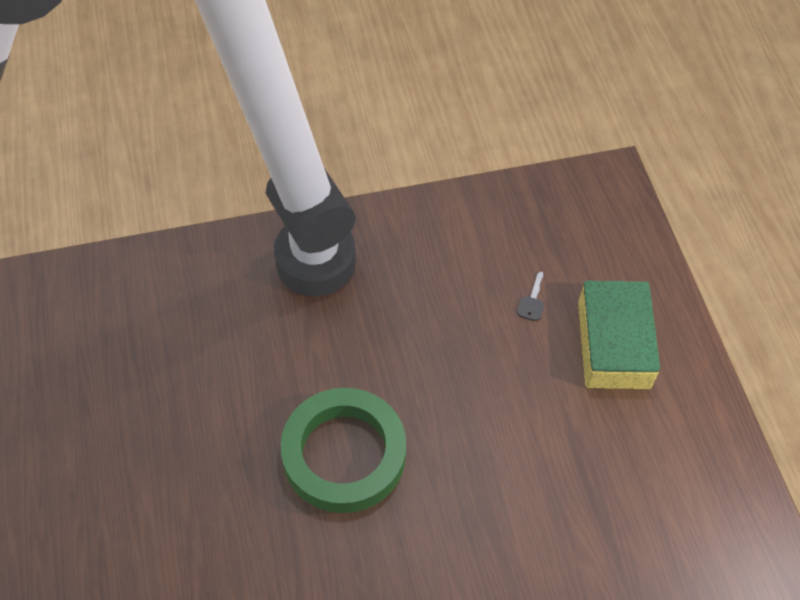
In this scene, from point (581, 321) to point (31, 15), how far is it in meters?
0.60

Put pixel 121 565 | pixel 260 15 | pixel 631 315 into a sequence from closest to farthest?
pixel 260 15 < pixel 121 565 < pixel 631 315

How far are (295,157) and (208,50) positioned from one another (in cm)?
137.8

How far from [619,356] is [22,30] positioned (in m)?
1.68

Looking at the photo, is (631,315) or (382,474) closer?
(382,474)

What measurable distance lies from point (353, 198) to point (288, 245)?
0.361 ft

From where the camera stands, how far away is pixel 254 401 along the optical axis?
3.328 feet

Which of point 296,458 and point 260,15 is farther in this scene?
point 296,458

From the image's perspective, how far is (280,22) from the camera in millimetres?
2239

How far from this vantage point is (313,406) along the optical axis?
986mm

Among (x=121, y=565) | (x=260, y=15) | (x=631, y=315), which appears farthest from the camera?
(x=631, y=315)

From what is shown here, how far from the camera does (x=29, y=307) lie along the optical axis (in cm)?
106.6

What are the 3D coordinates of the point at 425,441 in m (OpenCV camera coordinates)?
(0.023, 0.130, 0.995)

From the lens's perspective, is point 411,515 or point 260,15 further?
point 411,515

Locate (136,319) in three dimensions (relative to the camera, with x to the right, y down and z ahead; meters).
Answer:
(-0.257, 0.019, 1.060)

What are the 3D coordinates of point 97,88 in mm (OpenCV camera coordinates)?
(-596, -417, 2138)

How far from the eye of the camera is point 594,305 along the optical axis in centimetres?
102.7

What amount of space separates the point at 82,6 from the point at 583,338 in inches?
63.53

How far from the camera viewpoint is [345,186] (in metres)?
2.02

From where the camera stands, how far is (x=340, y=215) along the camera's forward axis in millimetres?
989

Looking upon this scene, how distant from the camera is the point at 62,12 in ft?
7.38

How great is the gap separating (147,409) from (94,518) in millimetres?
111

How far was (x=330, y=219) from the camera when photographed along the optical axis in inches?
38.81
